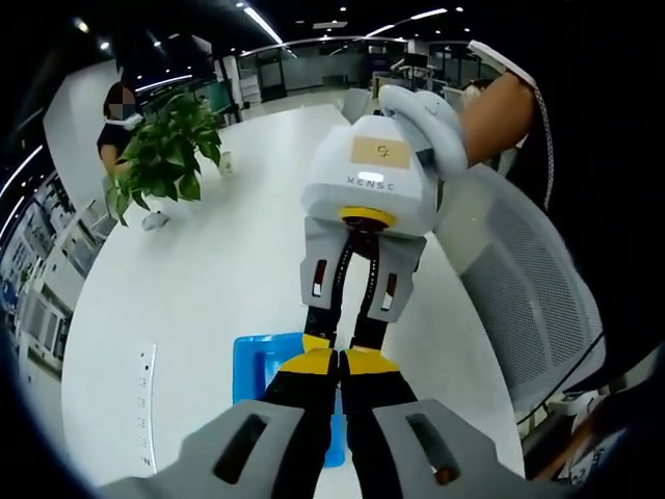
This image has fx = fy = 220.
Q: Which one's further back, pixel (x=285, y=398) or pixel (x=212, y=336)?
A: Pixel (x=212, y=336)
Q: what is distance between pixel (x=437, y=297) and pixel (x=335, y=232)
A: 0.249 metres
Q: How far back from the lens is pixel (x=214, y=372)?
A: 0.256 metres
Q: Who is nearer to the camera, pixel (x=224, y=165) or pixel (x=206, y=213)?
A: Pixel (x=206, y=213)
